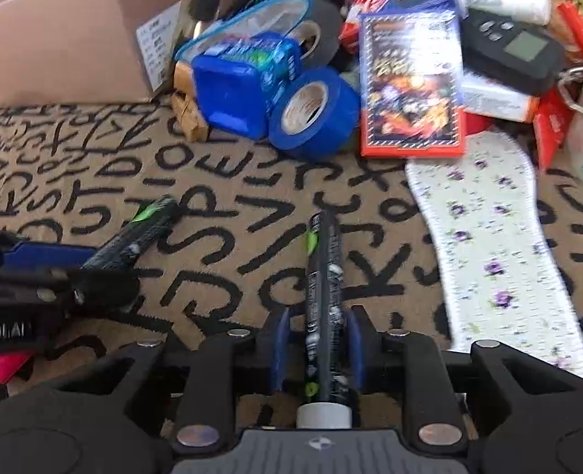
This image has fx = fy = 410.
<question>How do the spot at (x=508, y=390) and the grey-capped marker at (x=323, y=295) compare, which is closer to the camera?</question>
<answer>The spot at (x=508, y=390)</answer>
<question>The spot at (x=475, y=296) or the spot at (x=224, y=380), which one's closer?</question>
<answer>The spot at (x=224, y=380)</answer>
<question>Depth to the spot at (x=554, y=454), please. Roughly is fine.</question>
<answer>2 inches</answer>
<question>Guess how far the spot at (x=273, y=467) is from the lens. Roughly is fine.</question>
<answer>2 inches</answer>
<question>Depth to the spot at (x=508, y=184), please. Roughly is fine.</question>
<answer>8 inches</answer>
